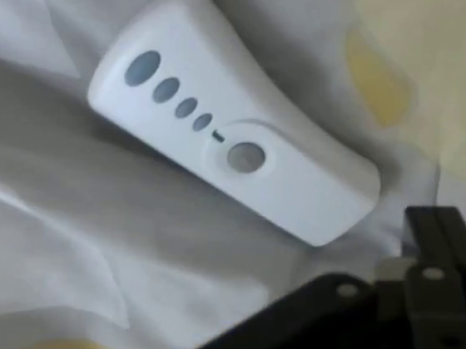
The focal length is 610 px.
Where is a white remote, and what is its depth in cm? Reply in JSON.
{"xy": [182, 88], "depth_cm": 23.0}
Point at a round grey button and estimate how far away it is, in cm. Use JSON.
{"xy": [245, 153], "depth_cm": 24.5}
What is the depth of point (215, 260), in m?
0.270
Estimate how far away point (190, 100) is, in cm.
23.3
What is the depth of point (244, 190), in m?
0.257
